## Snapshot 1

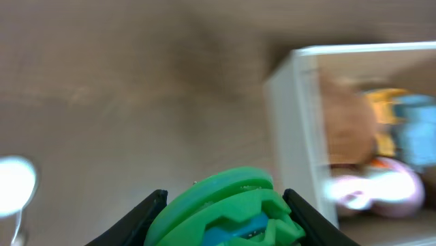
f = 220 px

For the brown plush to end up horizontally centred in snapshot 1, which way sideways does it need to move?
left
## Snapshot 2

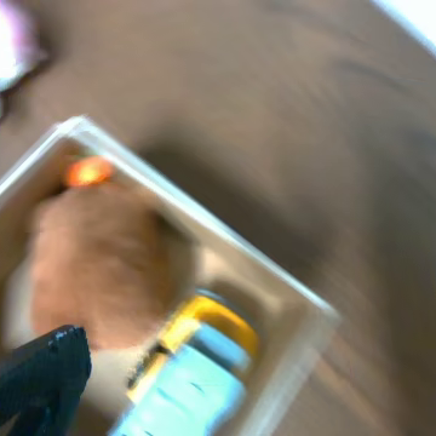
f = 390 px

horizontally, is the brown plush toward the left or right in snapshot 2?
left
